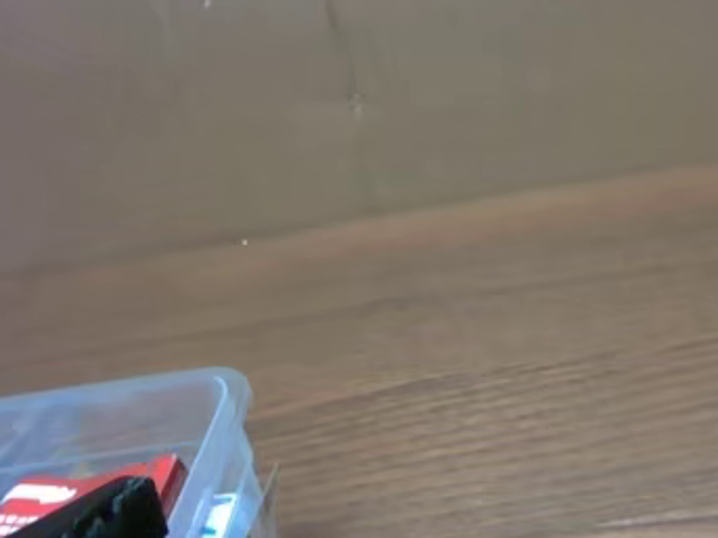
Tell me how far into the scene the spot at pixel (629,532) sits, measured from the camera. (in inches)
Somewhere near 10.8 in.

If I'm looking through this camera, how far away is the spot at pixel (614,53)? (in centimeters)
Looks like 55.1 cm.

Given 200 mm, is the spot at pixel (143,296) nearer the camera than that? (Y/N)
N.

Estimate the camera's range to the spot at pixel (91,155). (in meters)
Around 0.669 m.

